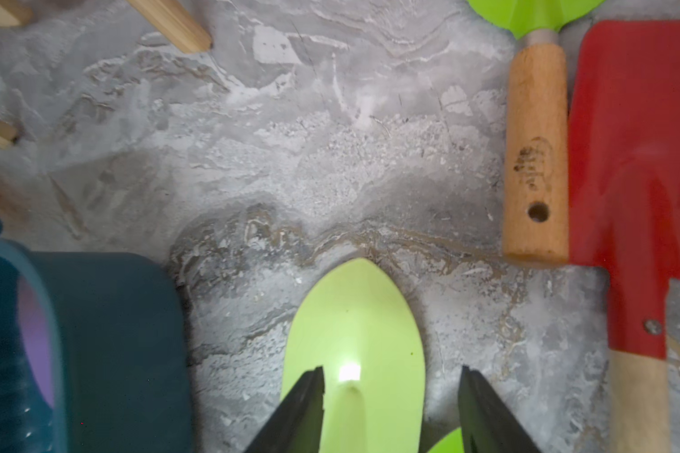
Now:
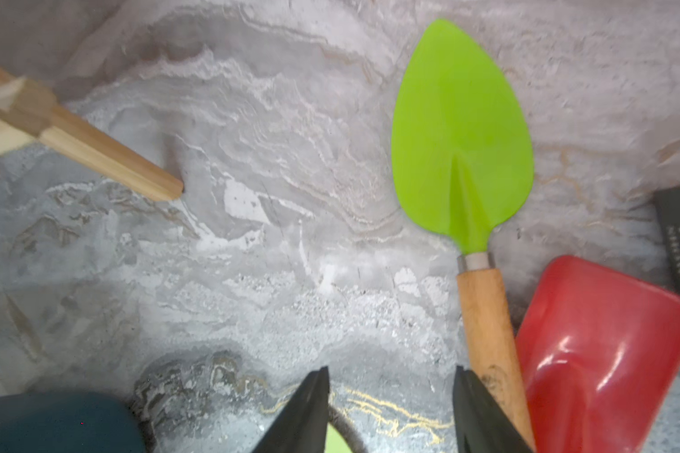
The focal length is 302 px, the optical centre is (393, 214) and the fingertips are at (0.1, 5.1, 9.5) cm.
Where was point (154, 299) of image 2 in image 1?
[186, 161]
